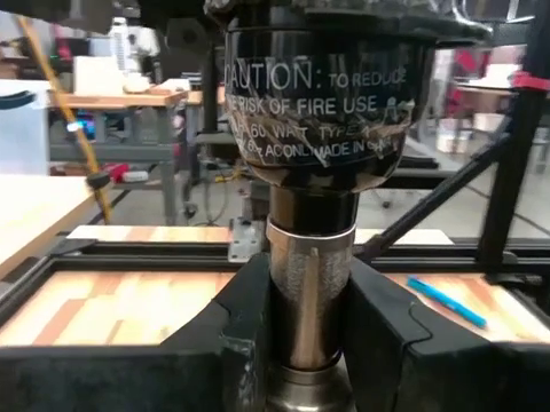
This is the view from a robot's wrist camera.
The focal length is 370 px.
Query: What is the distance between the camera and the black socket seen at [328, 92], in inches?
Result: About 2.7 inches from the camera.
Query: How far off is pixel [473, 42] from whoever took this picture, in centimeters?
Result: Somewhere near 7.7 centimeters.
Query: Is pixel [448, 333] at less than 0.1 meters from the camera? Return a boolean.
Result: True
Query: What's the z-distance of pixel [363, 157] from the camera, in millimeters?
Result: Maybe 73 millimeters.
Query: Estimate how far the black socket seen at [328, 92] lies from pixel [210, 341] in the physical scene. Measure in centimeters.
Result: Roughly 4.7 centimeters.
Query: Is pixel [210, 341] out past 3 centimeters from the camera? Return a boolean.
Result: True
